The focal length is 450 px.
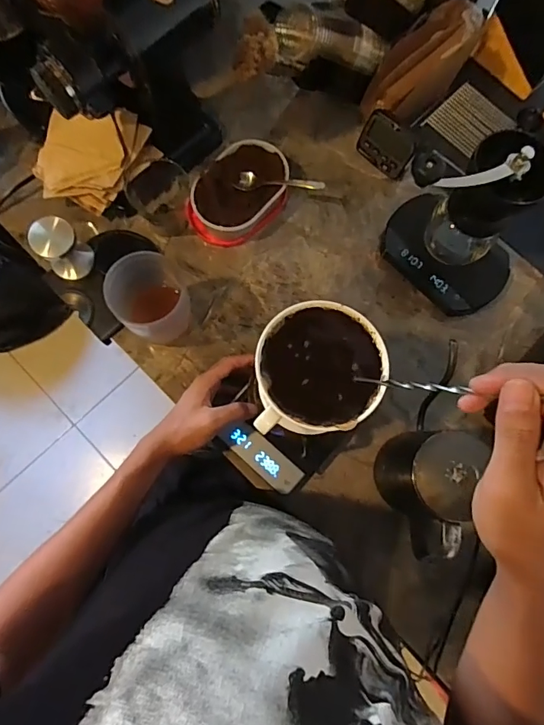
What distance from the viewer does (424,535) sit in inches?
20.86

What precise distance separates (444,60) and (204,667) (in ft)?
2.295

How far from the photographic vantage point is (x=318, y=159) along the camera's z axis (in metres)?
0.681

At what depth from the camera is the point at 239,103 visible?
0.691 metres

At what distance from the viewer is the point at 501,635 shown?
0.956ft

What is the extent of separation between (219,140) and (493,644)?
0.683 m

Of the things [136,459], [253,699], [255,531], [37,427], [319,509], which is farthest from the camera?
[37,427]

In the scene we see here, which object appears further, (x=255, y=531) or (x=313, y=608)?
(x=255, y=531)

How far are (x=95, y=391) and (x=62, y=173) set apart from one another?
38.86 inches

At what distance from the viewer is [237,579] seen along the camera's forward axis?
0.942ft

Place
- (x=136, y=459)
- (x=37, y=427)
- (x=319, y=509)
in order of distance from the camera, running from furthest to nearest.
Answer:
(x=37, y=427) → (x=319, y=509) → (x=136, y=459)

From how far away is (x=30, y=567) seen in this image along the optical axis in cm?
38.6

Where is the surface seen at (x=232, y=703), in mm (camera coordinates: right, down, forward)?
(-17, 150, 197)

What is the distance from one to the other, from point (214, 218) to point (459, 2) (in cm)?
41.9

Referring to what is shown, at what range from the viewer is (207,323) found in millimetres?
609

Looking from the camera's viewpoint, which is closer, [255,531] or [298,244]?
[255,531]

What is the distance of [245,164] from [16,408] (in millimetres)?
1275

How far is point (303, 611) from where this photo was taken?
0.279m

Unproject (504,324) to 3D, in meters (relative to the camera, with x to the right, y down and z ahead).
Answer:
(0.325, -0.053, 0.626)

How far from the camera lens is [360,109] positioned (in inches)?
26.43

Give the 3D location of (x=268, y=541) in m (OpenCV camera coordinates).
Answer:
(-0.003, 0.144, 0.360)

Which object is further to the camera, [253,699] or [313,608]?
[313,608]

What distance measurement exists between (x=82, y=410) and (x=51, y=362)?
0.200 m
